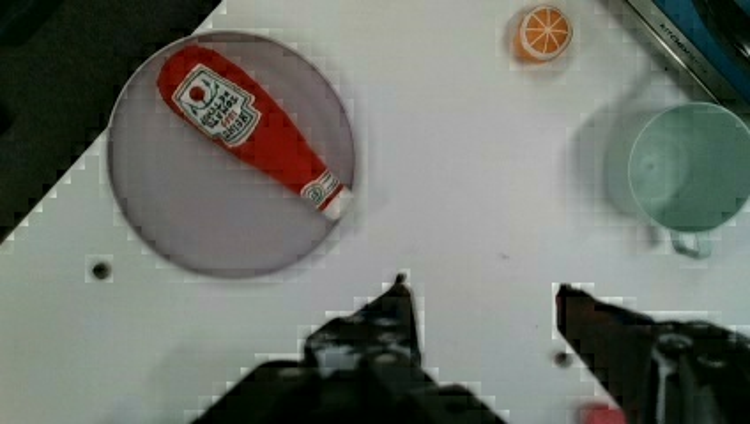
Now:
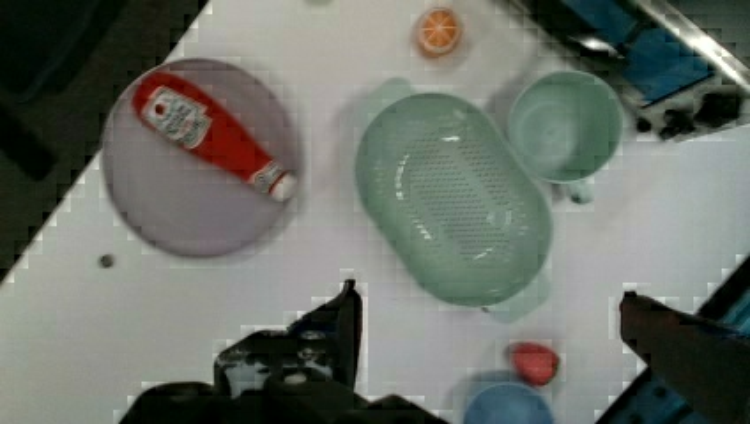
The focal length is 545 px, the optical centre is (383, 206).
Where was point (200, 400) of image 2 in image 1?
on the gripper
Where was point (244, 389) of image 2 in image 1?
on the gripper
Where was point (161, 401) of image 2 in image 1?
on the gripper
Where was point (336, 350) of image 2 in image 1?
on the gripper
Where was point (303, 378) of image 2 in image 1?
on the gripper
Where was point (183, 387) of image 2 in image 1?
on the gripper
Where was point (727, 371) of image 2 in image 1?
on the gripper
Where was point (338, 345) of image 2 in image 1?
on the gripper
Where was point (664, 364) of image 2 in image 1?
on the gripper
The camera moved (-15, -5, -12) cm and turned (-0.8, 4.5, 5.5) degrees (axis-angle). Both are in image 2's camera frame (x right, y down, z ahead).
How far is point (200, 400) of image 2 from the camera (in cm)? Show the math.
In image 1: it moves with the camera, so can't triangulate
Depth by eye ≈ 9.4 cm
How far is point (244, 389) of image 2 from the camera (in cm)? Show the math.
In image 1: it moves with the camera, so can't triangulate
Depth by eye ≈ 10.2 cm
